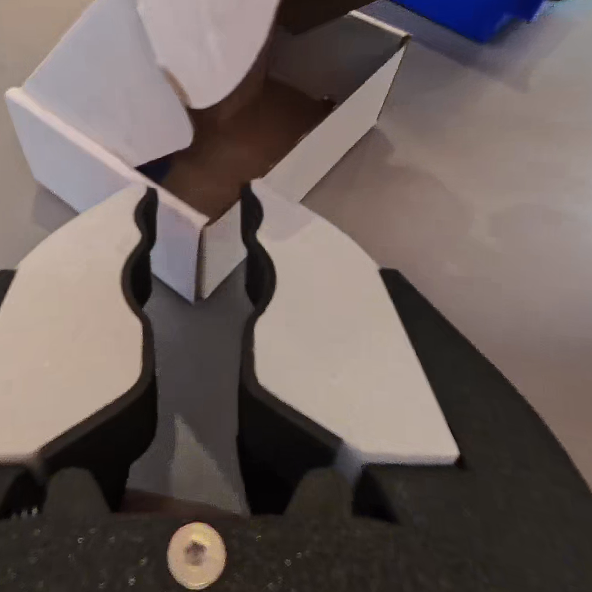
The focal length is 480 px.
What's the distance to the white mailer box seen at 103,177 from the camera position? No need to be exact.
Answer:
161 millimeters
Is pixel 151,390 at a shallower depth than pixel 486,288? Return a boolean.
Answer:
True
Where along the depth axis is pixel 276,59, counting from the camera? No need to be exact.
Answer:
250 millimeters
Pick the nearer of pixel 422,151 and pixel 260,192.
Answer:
Pixel 260,192
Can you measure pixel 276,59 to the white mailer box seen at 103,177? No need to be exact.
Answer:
139 millimeters
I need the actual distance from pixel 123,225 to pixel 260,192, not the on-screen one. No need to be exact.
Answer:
35 millimeters
